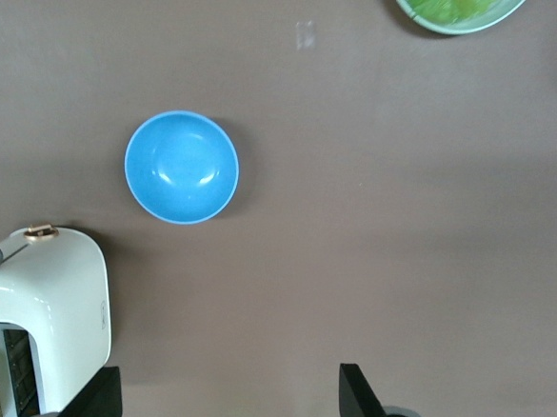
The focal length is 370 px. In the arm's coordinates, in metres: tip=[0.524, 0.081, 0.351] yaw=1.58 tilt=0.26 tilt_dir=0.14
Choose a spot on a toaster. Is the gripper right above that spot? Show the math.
Toaster: pixel (33, 289)
Spot straight below the gripper: (237, 188)
Offset right in the image ≈ -0.210 m
Offset up in the image ≈ -0.063 m
Image right, in the arm's axes = (cos(yaw), sin(yaw)) = (cos(1.58), sin(1.58)) = (-0.009, 1.000)
Image up, in the arm's axes = (-sin(yaw), cos(yaw)) = (-1.000, -0.009)
Move = offset right × image right + offset up × image up = -0.210 × (-0.009, 1.000) + (-0.063) × (-1.000, -0.009) = (0.065, -0.209) m
New position = tip + move = (0.524, 0.081) + (0.065, -0.209) = (0.589, -0.128) m
Length of the move = √(0.065² + (-0.209)²) = 0.219 m
Lined up (within 0.02 m)? 0.219 ≥ 0.02, so no
